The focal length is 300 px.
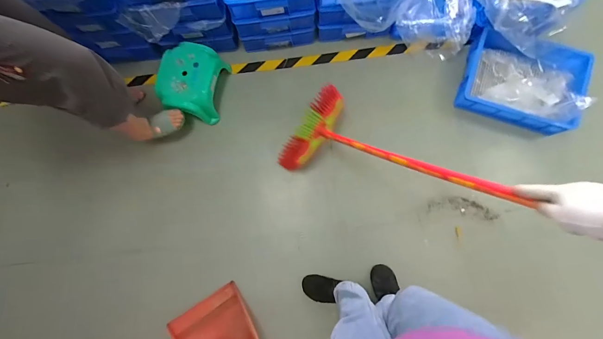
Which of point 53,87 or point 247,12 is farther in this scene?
point 247,12

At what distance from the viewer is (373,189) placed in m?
1.18

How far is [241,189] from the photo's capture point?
1.60 meters

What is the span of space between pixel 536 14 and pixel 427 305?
108.4 centimetres

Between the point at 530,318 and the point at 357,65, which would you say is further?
the point at 357,65

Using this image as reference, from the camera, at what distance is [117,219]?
1.14 meters

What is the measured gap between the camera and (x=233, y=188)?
62.68 inches

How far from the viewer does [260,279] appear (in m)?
1.14

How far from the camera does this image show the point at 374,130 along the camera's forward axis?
1377mm

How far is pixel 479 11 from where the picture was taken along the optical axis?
111.5 cm

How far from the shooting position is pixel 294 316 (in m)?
1.08

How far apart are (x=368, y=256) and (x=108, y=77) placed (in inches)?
41.32

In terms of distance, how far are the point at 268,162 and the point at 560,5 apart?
130.4cm

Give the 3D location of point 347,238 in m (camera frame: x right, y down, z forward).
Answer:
(0.176, 0.267, 1.153)

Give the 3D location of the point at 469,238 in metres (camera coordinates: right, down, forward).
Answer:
(0.631, 0.260, 1.121)

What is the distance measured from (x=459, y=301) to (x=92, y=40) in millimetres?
1709

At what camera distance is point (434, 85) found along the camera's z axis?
125.1cm

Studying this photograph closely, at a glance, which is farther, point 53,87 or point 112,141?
point 112,141

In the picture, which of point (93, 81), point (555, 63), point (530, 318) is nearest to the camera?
point (93, 81)

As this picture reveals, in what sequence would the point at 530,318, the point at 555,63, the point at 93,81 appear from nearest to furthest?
the point at 93,81 → the point at 530,318 → the point at 555,63

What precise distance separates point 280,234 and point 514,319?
0.86 metres

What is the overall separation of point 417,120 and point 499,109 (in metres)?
0.31

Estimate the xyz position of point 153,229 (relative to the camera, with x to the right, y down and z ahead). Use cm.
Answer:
(-63.7, 25.5, 128.1)
